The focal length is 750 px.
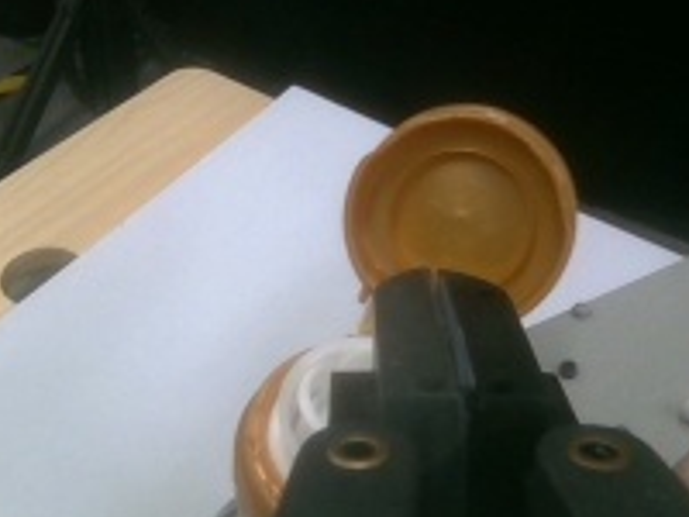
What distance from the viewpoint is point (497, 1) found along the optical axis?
888 millimetres

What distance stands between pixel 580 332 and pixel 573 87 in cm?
78.2

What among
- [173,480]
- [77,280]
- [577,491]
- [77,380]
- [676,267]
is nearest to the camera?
[577,491]

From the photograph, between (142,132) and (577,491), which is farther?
(142,132)

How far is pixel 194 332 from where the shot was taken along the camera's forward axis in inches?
16.48

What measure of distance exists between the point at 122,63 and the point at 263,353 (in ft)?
4.273

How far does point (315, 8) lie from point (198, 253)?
0.647 metres

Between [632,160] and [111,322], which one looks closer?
[111,322]

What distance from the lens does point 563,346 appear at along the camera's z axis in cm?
18.4

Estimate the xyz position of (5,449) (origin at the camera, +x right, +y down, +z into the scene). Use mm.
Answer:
(-161, 91, 354)

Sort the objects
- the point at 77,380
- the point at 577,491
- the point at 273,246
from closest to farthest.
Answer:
1. the point at 577,491
2. the point at 77,380
3. the point at 273,246

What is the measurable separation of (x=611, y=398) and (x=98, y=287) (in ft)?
1.080

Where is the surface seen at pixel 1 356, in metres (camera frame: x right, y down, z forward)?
(-0.178, 0.051, 0.390)

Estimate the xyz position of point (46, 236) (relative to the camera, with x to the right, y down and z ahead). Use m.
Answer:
(-0.191, -0.014, 0.484)

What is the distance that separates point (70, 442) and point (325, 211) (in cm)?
22.3

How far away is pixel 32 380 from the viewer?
382 mm

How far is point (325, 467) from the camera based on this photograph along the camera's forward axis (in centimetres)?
6.8

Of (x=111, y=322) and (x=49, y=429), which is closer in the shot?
(x=49, y=429)

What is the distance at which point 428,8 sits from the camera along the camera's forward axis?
93.2 centimetres

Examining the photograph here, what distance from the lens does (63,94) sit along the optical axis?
5.501ft

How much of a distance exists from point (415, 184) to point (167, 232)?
369 millimetres

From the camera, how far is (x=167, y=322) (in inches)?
16.57

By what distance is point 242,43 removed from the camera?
1.123 m
